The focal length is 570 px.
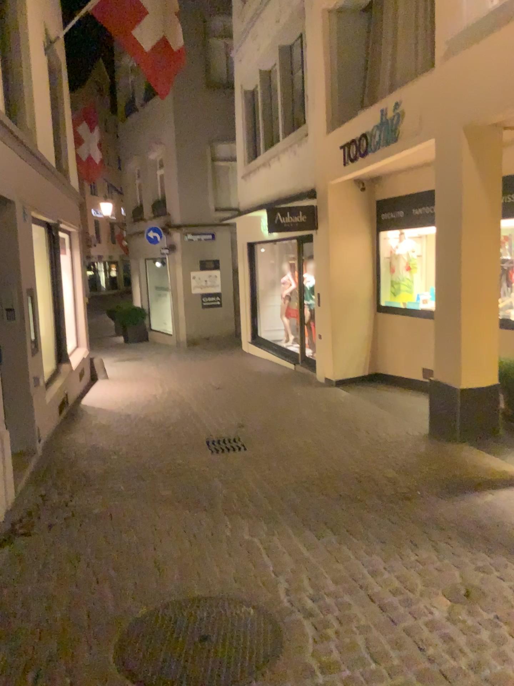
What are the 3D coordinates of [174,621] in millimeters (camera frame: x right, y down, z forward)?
(-373, 1303, 2598)

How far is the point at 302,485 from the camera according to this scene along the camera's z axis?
4.35m

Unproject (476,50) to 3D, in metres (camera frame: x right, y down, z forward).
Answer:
(1.70, -2.18, 4.38)

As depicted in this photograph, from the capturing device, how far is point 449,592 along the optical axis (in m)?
2.73

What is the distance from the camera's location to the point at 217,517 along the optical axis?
380 centimetres

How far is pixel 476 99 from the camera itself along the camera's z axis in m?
4.49

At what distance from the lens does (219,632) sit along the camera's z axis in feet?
8.23

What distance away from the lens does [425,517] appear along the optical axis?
143 inches

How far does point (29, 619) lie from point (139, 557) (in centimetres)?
71

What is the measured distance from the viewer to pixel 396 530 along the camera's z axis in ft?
11.4

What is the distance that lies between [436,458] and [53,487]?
121 inches

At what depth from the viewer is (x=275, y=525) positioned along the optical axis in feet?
12.0

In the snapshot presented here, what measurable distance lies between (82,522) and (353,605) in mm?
1920

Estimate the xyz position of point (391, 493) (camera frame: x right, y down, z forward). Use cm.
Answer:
(97, 113, 408)

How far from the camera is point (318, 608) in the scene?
267cm
